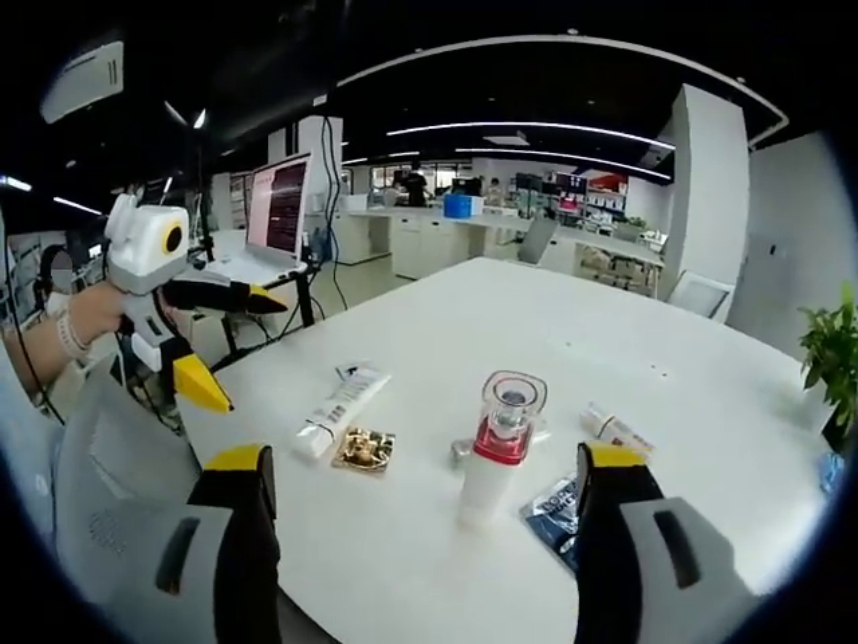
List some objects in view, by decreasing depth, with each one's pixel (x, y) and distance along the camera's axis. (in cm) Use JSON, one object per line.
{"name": "gray office chair", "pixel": [624, 231], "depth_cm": 317.9}
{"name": "blue box", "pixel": [455, 205], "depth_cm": 266.2}
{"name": "gray office chair", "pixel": [540, 231], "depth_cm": 191.4}
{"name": "laptop", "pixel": [271, 250], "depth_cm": 57.8}
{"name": "white tube", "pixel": [329, 420], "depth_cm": 30.7}
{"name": "gold square packet", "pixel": [362, 450], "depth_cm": 29.9}
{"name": "white tube", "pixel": [603, 425], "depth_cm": 29.2}
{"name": "dark blue packet", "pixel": [551, 515], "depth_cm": 21.1}
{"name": "white bottle with red cap", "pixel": [514, 401], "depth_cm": 15.4}

